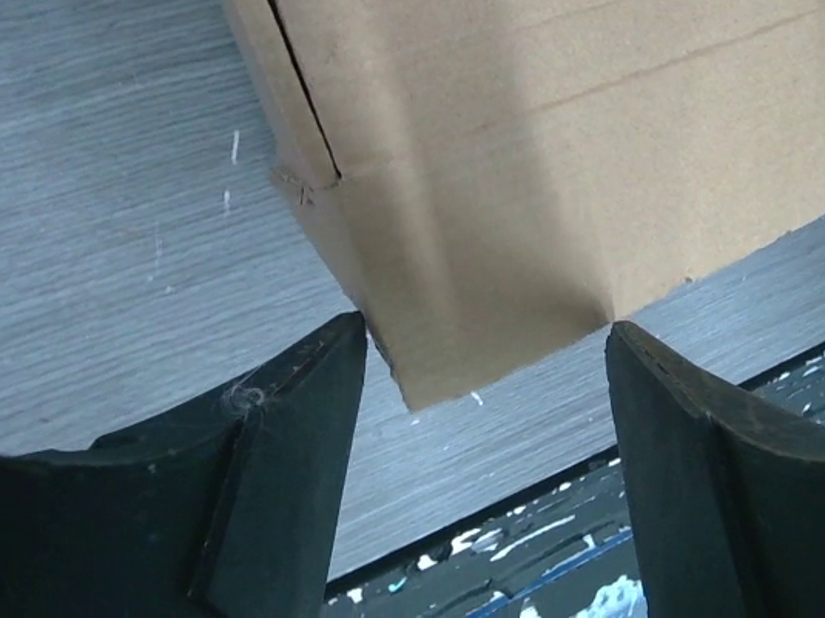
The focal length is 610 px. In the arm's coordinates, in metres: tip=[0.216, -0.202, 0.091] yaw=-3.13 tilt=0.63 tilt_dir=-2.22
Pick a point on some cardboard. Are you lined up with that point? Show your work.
Cardboard: at (555, 94)
Spot straight below the gripper: (480, 320)
Offset right in the picture ~ 0.016 m
Offset up in the picture ~ 0.054 m
Picture right, in the arm's axes = (cos(yaw), sin(yaw)) = (cos(-3.13), sin(-3.13)) = (-1.000, -0.012)
Picture up, in the arm's axes = (-sin(yaw), cos(yaw)) = (0.012, -1.000)
Move = offset right * picture right + offset up * picture up = 0.016 * (-1.000, -0.012) + 0.054 * (0.012, -1.000) = (-0.015, -0.054) m
New position = tip + move = (0.216, -0.202) + (-0.015, -0.054) = (0.201, -0.256) m
Distance to move = sqrt((-0.015)**2 + (-0.054)**2) = 0.056 m
Lined up (within 0.02 m)? 0.056 >= 0.02, so no
